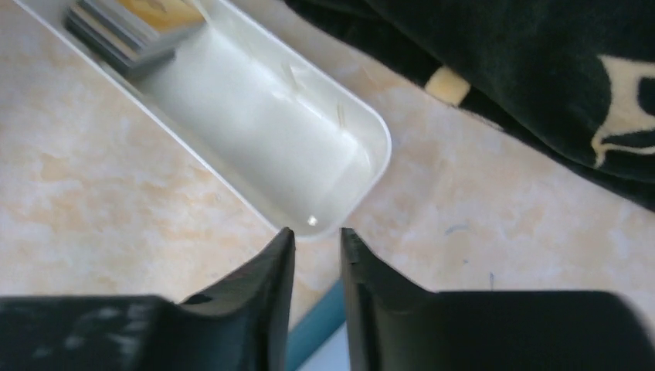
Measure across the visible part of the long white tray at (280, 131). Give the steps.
Real size ≈ 12.9 cm
Edges: (165, 128), (257, 24)
Size in the image = √((257 - 165)² + (128 - 24)²) = 139 px
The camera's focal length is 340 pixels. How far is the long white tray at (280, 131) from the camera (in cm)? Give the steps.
Depth = focal length × real size / size in the image = 340 × 12.9 / 139 = 31.6 cm
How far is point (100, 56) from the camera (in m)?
0.30
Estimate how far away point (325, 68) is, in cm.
31.3
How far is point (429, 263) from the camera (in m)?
0.28
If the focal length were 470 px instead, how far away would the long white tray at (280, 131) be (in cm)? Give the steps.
Depth = focal length × real size / size in the image = 470 × 12.9 / 139 = 43.6 cm
